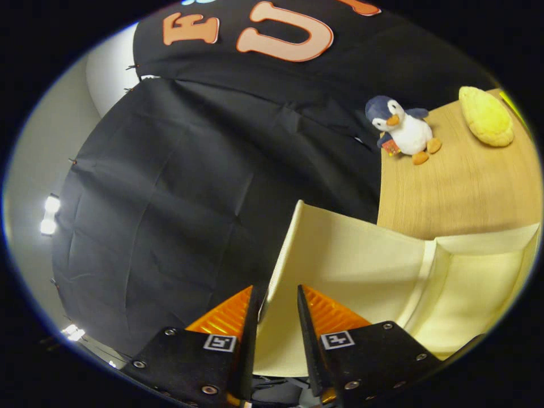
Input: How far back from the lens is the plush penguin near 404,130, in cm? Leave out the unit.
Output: 34
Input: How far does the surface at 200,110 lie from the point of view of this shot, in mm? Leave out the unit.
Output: 710
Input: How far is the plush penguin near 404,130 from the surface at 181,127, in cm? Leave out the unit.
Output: 84
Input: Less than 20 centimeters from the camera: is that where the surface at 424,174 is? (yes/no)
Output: No
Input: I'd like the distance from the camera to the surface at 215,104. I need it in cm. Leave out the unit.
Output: 72
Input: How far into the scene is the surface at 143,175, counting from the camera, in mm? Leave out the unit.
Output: 643
